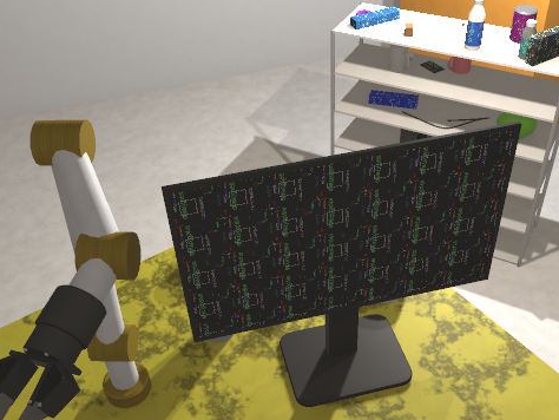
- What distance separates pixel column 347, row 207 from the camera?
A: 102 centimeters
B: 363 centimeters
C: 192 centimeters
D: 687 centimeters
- A
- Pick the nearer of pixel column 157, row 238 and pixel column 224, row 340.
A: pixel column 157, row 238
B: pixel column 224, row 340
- B
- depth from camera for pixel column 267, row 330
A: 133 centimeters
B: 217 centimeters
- A
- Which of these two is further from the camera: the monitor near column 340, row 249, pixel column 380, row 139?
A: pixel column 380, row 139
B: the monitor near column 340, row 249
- A
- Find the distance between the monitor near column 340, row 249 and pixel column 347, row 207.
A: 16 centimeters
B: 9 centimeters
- B
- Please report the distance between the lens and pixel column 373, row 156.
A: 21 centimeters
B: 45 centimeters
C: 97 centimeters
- C
